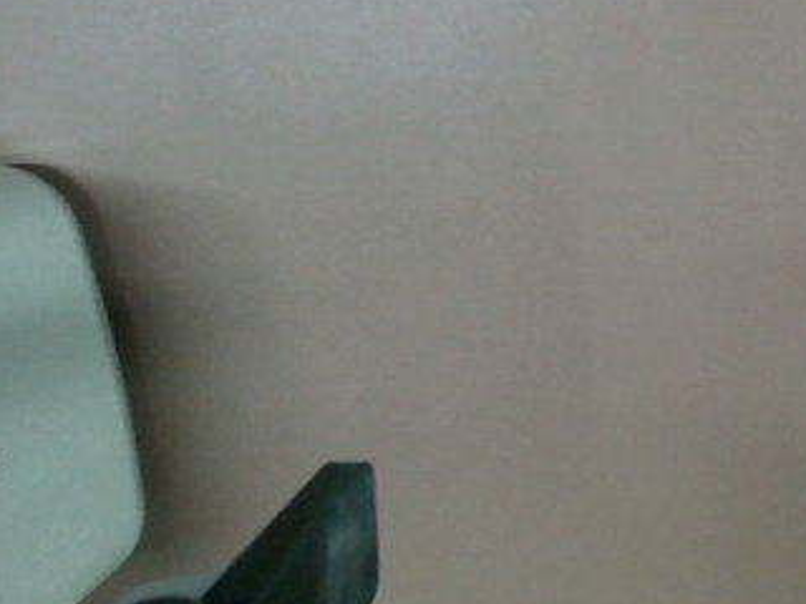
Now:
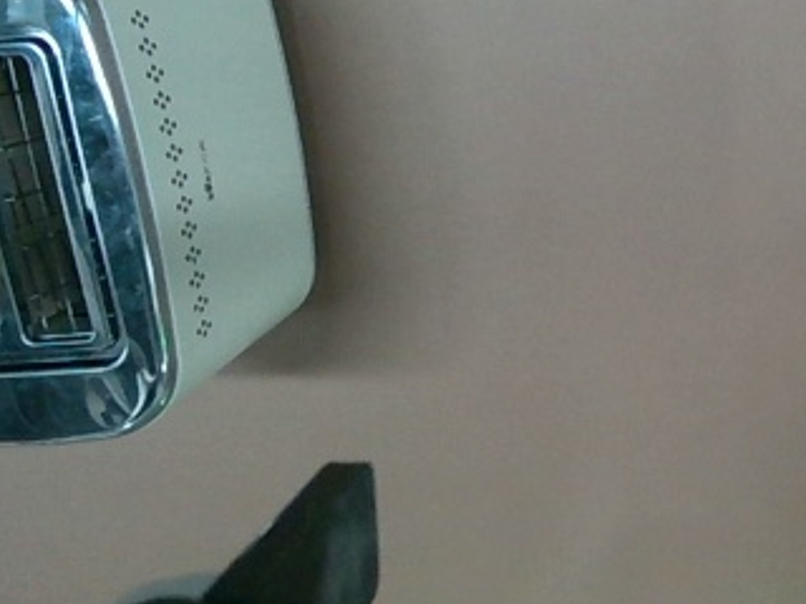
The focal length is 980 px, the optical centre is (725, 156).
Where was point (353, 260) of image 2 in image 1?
[188, 497]
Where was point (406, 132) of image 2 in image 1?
[238, 355]
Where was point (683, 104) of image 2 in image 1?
[533, 304]
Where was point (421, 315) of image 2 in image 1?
hidden
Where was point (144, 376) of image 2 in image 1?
out of view
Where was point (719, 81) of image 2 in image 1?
[568, 278]
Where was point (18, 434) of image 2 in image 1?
out of view
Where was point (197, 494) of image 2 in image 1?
out of view
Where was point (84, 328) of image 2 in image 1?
out of view
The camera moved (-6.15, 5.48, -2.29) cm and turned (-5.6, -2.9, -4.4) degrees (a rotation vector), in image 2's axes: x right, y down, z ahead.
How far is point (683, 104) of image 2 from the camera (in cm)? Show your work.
Same point in image 1: (533, 304)
Lens distortion: small
Without the rotation = (533, 304) rotated by (5.6, 2.9, 4.4) degrees = (579, 193)
Shift in x = 579 − 683 = -104 px
Pixels from centre = 579 − 725 = -146 px
Depth = (focal length × move right − pixels from centre × move ahead) / shift = (980 × (-6.15) − (-146) × (-2.29)) / (-104) = (-6027 − 334.34) / (-104) = -6361.34 / (-104) = 61.2 cm
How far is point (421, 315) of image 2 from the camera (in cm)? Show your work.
Same point in image 1: hidden, so can't triangulate
Estimated depth ≈ 64.4 cm
